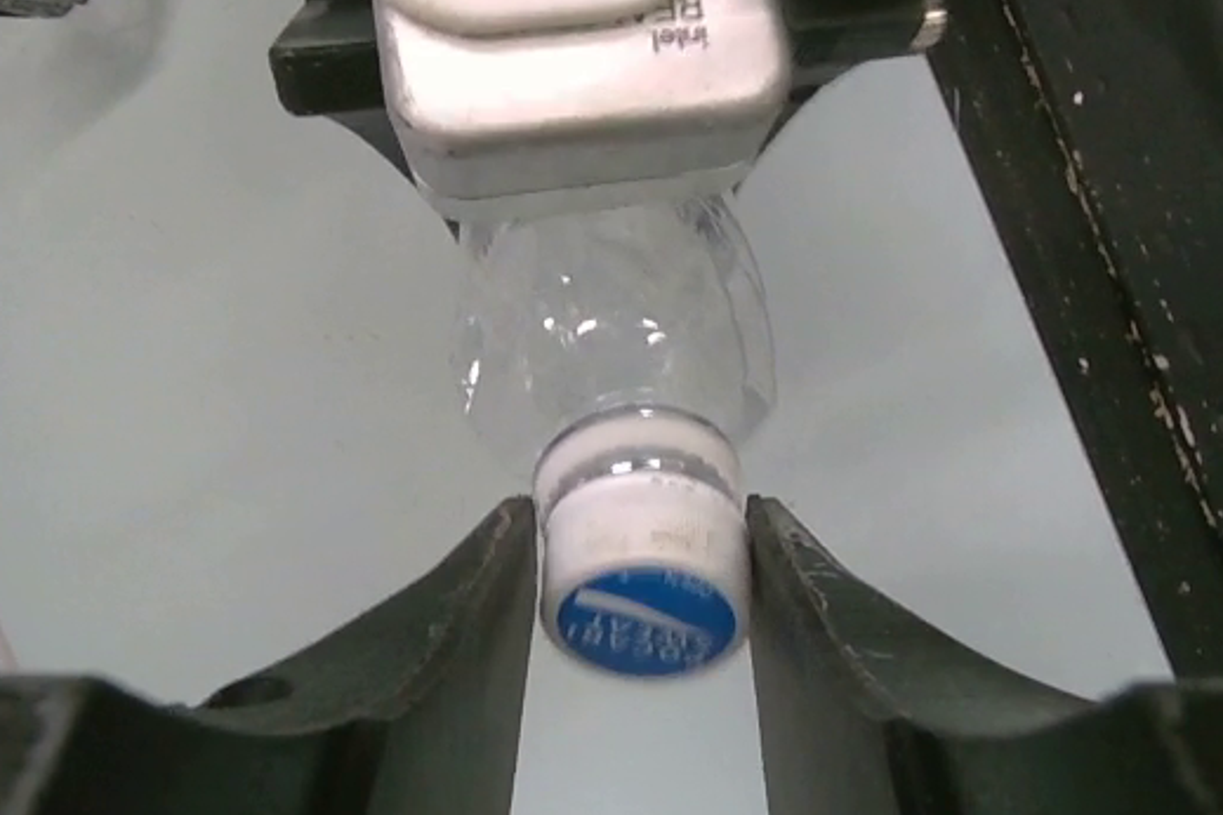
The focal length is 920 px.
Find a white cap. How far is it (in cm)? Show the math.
Location: (646, 547)
Edges: (636, 417), (651, 676)
Span in pixels = √((651 − 636)² + (676 − 417)²) = 259 px
Actual span ≈ 3.7 cm
Distance = focal length × actual span / span in pixels = 920 × 3.7 / 259 = 13.1 cm
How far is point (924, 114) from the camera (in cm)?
33.8
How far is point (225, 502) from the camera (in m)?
0.528
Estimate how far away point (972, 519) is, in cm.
36.1
